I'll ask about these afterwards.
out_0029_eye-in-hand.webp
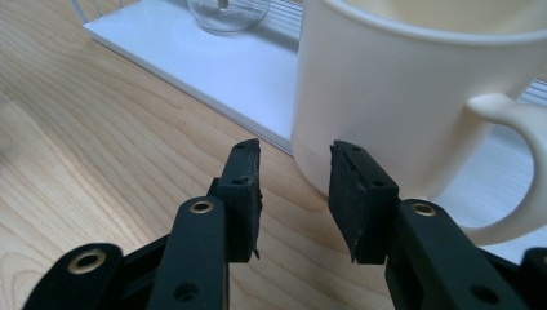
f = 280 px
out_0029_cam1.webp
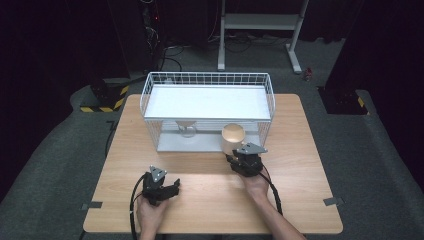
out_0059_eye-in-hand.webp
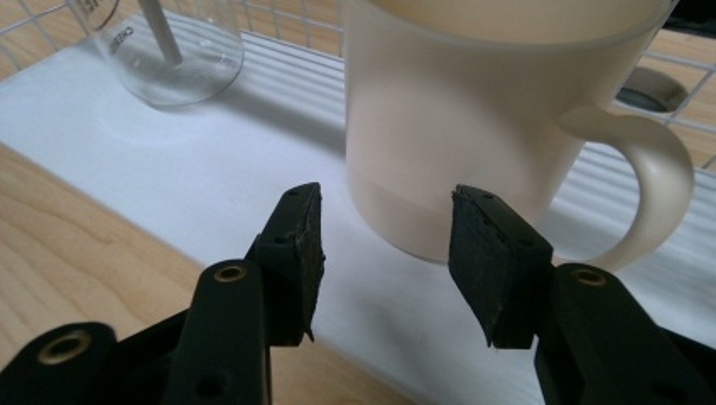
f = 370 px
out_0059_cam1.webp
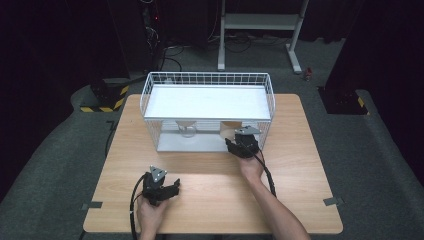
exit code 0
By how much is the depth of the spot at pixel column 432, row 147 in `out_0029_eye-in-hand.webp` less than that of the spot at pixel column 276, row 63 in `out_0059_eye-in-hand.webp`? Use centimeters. 14.2
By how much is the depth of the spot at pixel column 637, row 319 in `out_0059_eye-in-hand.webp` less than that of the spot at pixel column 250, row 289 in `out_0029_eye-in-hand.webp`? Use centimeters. 7.3
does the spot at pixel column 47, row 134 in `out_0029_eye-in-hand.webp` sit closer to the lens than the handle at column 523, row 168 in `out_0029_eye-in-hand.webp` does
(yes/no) No
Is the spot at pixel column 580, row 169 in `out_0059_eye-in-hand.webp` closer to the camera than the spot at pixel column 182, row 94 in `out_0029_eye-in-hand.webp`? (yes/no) Yes
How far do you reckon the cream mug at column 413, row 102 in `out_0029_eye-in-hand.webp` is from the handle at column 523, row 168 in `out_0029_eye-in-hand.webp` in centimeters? 12.4
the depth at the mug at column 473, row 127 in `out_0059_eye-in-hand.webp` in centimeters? 9.9
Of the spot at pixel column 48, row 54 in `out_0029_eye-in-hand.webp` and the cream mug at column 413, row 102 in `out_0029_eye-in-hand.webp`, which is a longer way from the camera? spot at pixel column 48, row 54 in `out_0029_eye-in-hand.webp`
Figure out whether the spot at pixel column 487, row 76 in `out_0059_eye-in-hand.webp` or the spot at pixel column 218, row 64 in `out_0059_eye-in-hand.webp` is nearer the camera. spot at pixel column 487, row 76 in `out_0059_eye-in-hand.webp`
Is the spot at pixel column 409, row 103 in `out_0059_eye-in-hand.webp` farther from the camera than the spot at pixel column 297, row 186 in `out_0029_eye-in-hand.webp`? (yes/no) No
